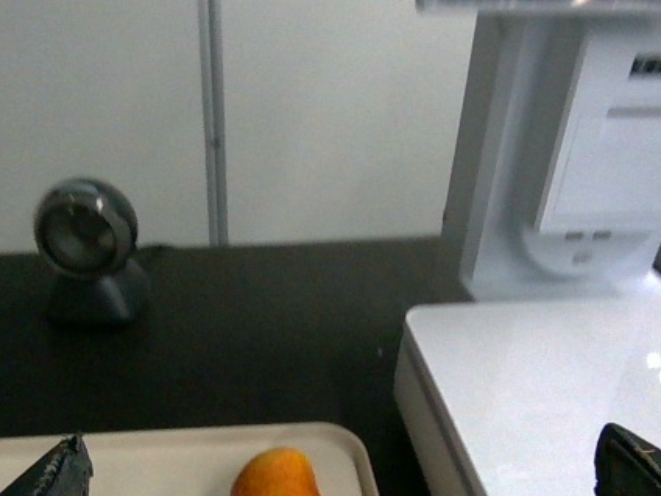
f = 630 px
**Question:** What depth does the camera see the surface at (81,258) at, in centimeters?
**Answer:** 55.3 cm

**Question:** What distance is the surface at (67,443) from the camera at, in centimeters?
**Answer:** 9.0 cm

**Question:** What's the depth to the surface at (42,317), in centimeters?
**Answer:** 57.7 cm

